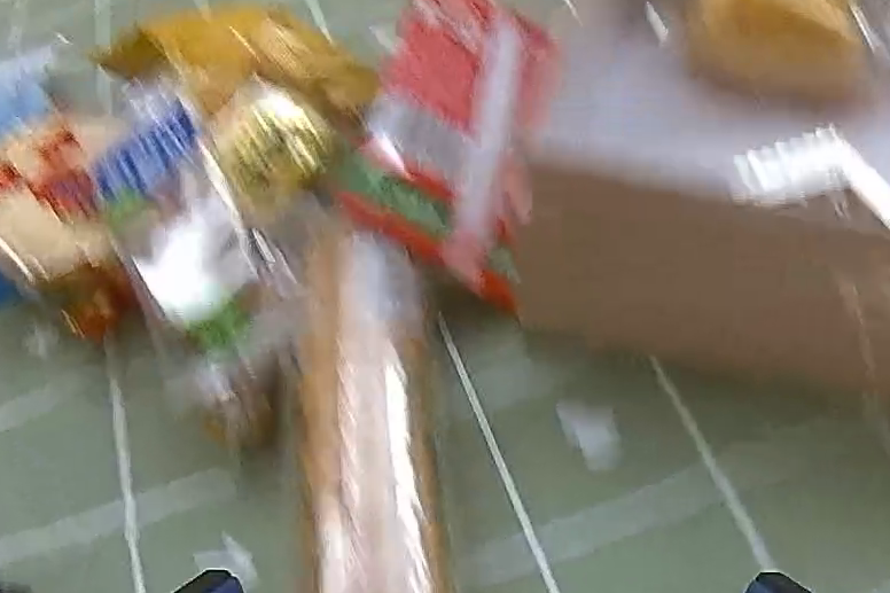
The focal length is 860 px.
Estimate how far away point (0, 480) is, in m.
0.228
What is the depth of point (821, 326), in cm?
20.2
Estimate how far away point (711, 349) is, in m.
0.222
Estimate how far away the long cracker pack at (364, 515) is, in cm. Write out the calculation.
Actual size: about 3.0 cm
Edge pixels: (304, 520), (439, 510)
Apparent size = sqrt((439 - 304)^2 + (520 - 510)^2) = 135 px
Distance from the camera = focal length * actual size / apparent size = 860 * 3.0 / 135 = 19.1 cm
